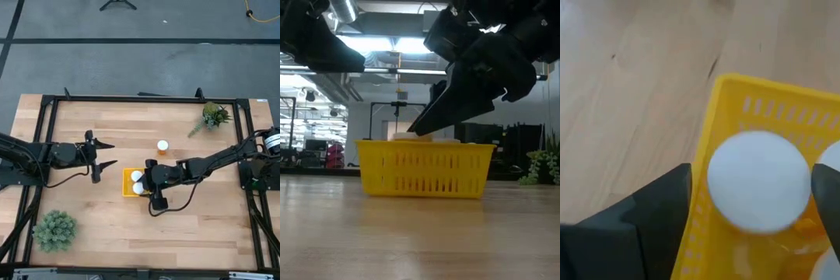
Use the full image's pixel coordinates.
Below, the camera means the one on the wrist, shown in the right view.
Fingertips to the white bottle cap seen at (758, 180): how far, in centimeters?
0.5 centimeters
